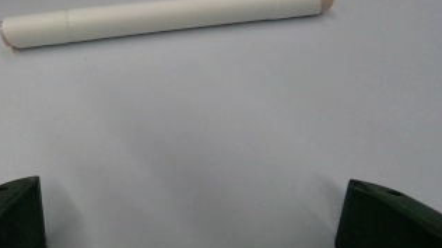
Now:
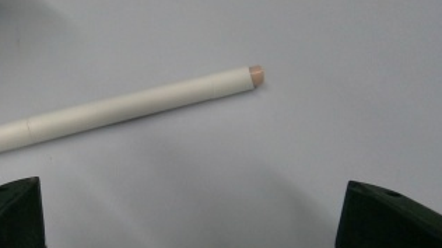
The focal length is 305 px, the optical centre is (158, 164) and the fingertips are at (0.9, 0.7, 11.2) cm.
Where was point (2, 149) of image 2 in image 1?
[34, 44]
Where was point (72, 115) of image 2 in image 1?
[115, 14]
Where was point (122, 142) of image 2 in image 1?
[162, 57]
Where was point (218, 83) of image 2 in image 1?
out of view
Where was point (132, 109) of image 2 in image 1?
[182, 17]
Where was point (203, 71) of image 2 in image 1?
out of view
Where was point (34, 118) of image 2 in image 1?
[74, 11]
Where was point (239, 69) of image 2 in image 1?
out of view
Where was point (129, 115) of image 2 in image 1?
[178, 25]
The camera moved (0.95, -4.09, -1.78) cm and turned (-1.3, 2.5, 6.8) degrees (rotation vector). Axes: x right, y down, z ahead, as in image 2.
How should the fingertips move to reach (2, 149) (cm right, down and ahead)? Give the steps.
In image 1: (34, 44)
Lens distortion: small
Corrected for the turn = (34, 44) rotated by (1.3, -2.5, -6.8) degrees = (3, 50)
Parallax in y = 50 - 149 = -99 px
Pixels from centre = 50 - 164 = -114 px
Depth = (focal length × move down - pixels from centre × move ahead) / parallax = (305 × (-4.09) - (-114) × (-1.78)) / (-99) = (-1247.45 - 202.92) / (-99) = -1450.37 / (-99) = 14.7 cm
Right of the camera ≈ -7.7 cm
Down from the camera ≈ -0.8 cm
Offset = (right, down, depth) - fingertips = (-7.7, -0.8, 14.7) - (0.9, 0.7, 11.2) = (-8.6, -1.5, 3.5) cm
Would the fingertips close on that exact spot? no
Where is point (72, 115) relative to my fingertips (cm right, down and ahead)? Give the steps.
In image 1: (115, 14)
Lens distortion: small
Corrected for the turn = (115, 14) rotated by (1.3, -2.5, -6.8) degrees = (83, 11)
Parallax in y = 11 - 115 = -104 px
Pixels from centre = 11 - 164 = -153 px
Depth = (focal length × move down - pixels from centre × move ahead) / parallax = (305 × (-4.09) - (-153) × (-1.78)) / (-104) = (-1247.45 - 272.34) / (-104) = -1519.79 / (-104) = 14.6 cm
Right of the camera = (x - centre x) × depth / focal length = (72 - 158) × 14.6 / 305 = -4.1 cm
Down from the camera = (y - centre y) × depth / focal length = (115 - 164) × 14.6 / 305 = -2.3 cm
Offset = (right, down, depth) - fingertips = (-4.1, -2.3, 14.6) - (0.9, 0.7, 11.2) = (-5.0, -3.0, 3.4) cm
Would the fingertips close on that exact spot? no
